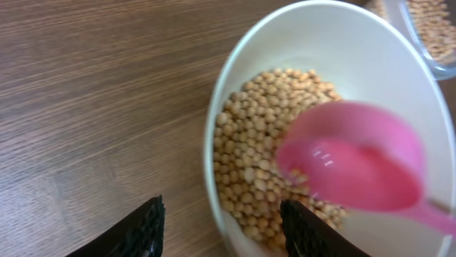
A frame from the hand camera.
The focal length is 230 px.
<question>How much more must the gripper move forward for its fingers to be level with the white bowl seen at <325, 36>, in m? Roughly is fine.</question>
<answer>Roughly 0.09 m ahead of the tips.</answer>
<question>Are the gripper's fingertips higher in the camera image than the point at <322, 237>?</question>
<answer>Yes.</answer>
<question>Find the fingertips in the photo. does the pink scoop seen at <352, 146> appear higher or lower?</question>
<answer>The pink scoop seen at <352, 146> is higher in the photo.</answer>
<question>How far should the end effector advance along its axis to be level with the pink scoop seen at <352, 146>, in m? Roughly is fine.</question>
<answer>Close to 0.03 m.</answer>
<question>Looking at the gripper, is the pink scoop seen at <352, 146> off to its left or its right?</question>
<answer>For the pink scoop seen at <352, 146>, it's right.</answer>
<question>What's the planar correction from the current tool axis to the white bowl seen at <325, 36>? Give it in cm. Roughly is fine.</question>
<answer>The gripper should go 6 cm right and 6 cm up.</answer>
